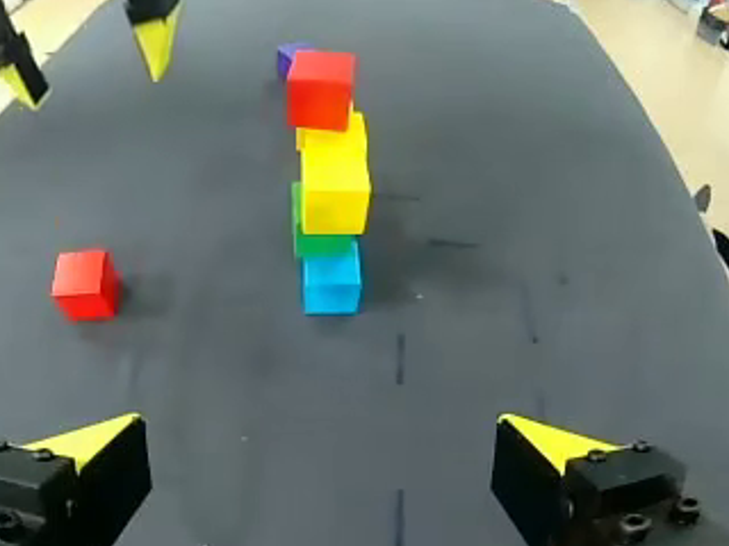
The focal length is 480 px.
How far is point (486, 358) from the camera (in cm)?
26.1
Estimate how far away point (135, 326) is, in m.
0.258
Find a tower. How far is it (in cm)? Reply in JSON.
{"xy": [331, 194], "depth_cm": 21.4}
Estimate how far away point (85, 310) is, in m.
0.248
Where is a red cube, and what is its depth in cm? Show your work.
Position in the image: (317, 87)
Opposite edges: (287, 88), (353, 92)
Apparent span = sqrt((353 - 287)**2 + (92 - 88)**2) = 66 px
True span ~ 3.1 cm
Depth = focal length * true span / apparent span = 480 * 3.1 / 66 = 22.5 cm
